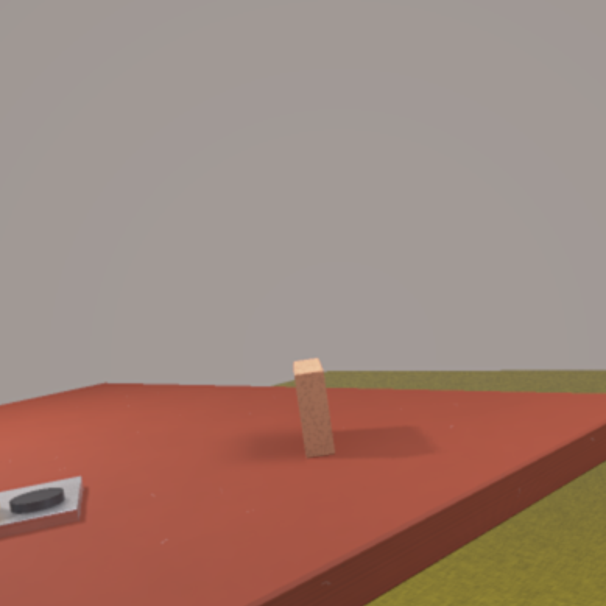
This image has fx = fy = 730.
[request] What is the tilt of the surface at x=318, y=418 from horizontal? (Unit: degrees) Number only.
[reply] 90
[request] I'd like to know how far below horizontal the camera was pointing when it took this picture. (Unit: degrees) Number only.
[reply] 2
